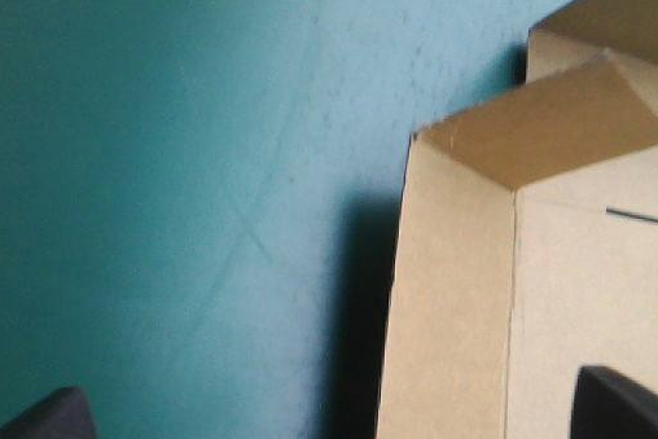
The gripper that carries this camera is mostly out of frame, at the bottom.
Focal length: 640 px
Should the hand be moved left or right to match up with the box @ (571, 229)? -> right
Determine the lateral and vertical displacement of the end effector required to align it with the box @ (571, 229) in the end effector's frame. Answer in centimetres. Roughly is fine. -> 14 centimetres to the right / 5 centimetres down
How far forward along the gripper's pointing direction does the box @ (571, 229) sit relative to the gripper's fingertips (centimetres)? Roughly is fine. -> 25 centimetres
